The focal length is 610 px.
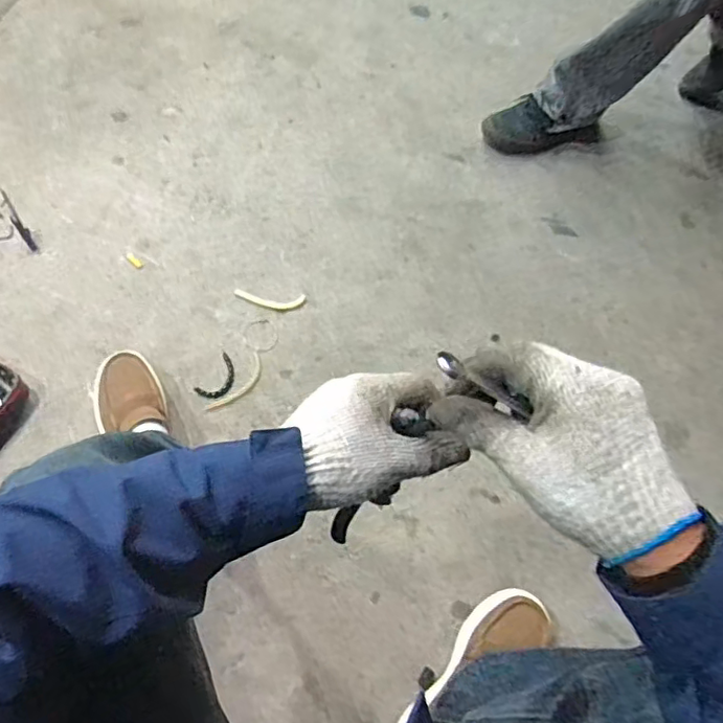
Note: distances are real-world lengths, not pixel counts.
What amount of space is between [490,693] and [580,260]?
77.4 centimetres

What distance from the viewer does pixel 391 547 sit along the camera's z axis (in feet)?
3.080

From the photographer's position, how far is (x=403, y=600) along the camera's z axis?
0.916m

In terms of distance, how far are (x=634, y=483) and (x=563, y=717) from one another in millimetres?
272

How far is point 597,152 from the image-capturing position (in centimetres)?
127.1

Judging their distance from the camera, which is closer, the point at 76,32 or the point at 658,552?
the point at 658,552

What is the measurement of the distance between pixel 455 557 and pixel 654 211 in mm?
760

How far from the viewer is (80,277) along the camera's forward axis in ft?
3.192

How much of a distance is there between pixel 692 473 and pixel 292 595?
2.118 feet

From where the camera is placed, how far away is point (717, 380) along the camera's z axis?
3.730ft

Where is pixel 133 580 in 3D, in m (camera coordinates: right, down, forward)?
(-0.133, 0.124, 0.339)

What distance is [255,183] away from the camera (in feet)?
3.679

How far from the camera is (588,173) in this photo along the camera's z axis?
4.081ft

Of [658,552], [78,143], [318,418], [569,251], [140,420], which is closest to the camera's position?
[658,552]

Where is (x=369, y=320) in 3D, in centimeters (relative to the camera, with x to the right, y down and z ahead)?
(0.3, -7.4, 107.5)

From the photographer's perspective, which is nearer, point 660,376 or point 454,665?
point 454,665

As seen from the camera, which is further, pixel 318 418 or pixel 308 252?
pixel 308 252

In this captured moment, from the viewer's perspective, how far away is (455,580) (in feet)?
3.101

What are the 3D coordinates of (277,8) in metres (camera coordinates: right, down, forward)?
(-0.192, -0.781, 1.293)

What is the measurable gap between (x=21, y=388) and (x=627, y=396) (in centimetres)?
84.0

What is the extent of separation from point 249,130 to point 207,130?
0.083 metres

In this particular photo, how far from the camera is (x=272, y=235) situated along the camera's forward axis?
1.090 m

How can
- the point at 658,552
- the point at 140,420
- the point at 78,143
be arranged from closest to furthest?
the point at 658,552
the point at 140,420
the point at 78,143
